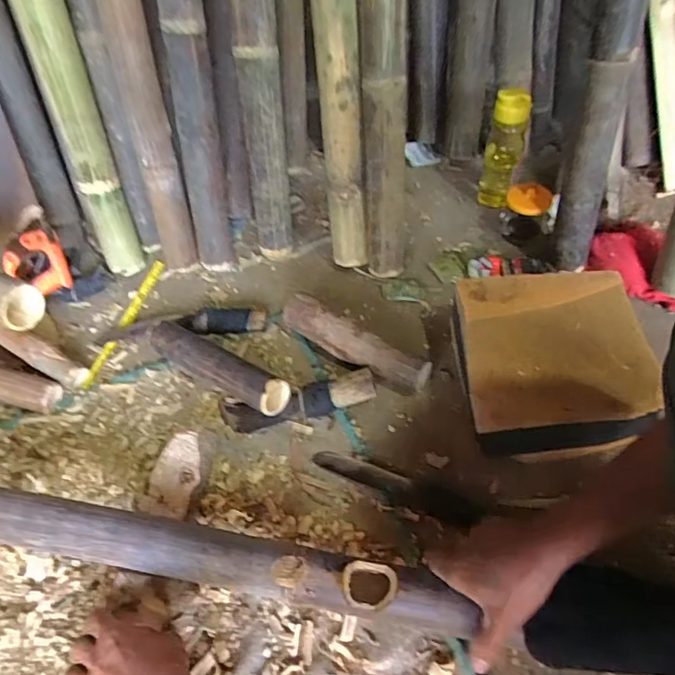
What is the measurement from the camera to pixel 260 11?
0.734m

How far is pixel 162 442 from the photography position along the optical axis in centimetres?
74.2

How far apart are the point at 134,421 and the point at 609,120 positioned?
81.0 centimetres

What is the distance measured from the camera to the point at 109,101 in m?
0.827

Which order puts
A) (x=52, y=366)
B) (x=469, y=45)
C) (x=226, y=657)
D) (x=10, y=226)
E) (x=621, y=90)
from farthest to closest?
(x=469, y=45)
(x=10, y=226)
(x=52, y=366)
(x=621, y=90)
(x=226, y=657)

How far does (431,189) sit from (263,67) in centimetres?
42.3

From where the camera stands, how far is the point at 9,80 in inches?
32.60

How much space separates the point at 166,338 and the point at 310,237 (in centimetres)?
34.3

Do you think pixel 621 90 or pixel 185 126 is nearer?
pixel 621 90

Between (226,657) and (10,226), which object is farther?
(10,226)

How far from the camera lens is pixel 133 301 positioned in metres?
0.920

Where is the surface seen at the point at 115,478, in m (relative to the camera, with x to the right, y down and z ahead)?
(-0.314, 0.199, 0.716)

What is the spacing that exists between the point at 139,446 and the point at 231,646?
0.303 meters

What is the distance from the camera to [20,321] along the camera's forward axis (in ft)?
2.087

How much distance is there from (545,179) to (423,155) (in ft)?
0.859

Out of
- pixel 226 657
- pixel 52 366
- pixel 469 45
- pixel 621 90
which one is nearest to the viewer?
pixel 226 657

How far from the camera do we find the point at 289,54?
43.29 inches

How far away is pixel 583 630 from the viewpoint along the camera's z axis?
18.57 inches

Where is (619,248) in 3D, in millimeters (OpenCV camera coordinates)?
(462, -145, 827)

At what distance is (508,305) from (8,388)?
743mm

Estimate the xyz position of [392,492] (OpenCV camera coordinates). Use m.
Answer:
(0.072, 0.205, 0.668)

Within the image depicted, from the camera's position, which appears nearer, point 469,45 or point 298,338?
point 298,338

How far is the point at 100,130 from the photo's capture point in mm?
833
